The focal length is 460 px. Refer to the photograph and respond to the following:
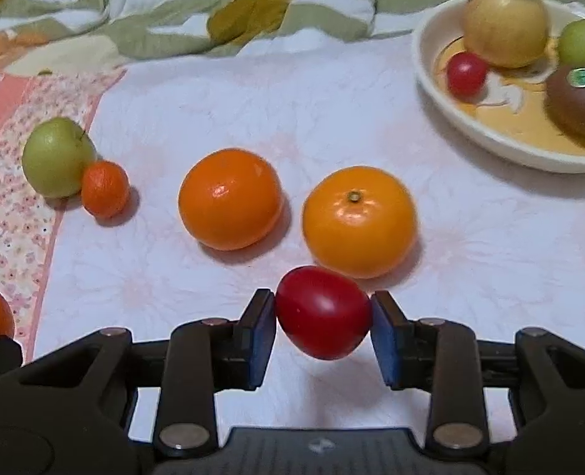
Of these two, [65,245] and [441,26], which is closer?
[65,245]

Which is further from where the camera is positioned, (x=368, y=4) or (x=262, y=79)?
(x=368, y=4)

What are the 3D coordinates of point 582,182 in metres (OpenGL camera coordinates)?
(0.188, 0.032, -0.259)

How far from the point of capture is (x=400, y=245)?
22.1 cm

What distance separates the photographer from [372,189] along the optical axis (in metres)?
0.22

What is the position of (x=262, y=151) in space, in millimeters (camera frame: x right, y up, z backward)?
(-20, 57, -307)

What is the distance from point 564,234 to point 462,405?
222mm

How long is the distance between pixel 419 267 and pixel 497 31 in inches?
7.26

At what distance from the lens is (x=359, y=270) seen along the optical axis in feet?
0.74

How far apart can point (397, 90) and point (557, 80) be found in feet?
0.39

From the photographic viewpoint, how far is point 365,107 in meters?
0.32

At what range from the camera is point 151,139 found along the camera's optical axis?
1.078ft

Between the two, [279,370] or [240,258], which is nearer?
[279,370]

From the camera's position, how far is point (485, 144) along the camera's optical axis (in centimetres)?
26.4

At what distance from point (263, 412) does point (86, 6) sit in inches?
36.10

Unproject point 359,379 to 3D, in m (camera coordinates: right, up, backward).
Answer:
(0.032, -0.069, -0.218)

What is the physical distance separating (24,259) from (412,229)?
0.25 m

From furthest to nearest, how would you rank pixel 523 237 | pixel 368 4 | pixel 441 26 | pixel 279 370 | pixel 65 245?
pixel 368 4, pixel 441 26, pixel 65 245, pixel 523 237, pixel 279 370

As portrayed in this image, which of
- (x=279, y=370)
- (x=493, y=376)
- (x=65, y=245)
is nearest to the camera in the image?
(x=493, y=376)

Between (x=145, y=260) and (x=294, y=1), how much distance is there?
55.6cm

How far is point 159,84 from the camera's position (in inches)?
14.45

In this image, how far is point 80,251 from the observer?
0.28 metres

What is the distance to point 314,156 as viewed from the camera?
29.8 cm
